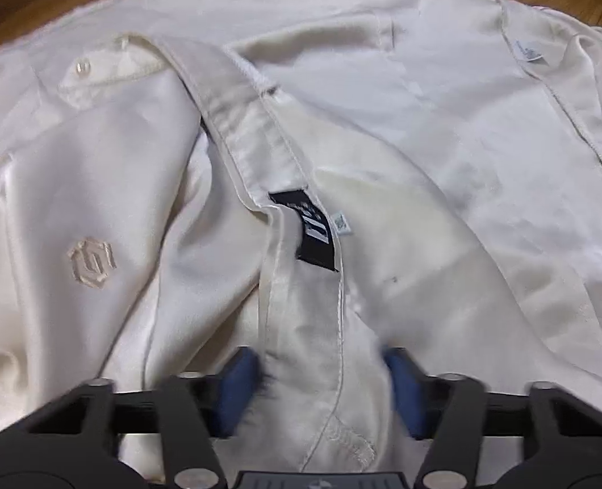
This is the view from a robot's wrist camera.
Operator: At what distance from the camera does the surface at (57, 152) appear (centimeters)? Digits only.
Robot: 18.8
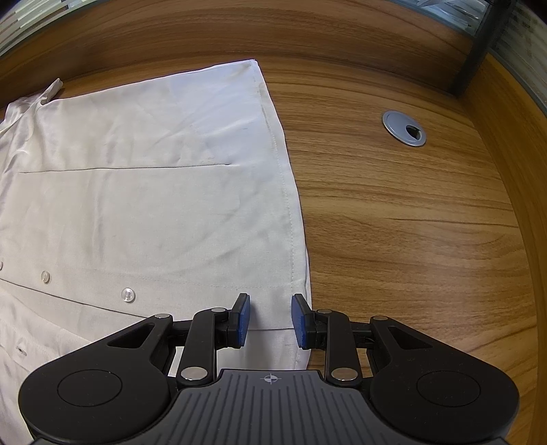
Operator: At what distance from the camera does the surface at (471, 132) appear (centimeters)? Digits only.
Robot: 27.4
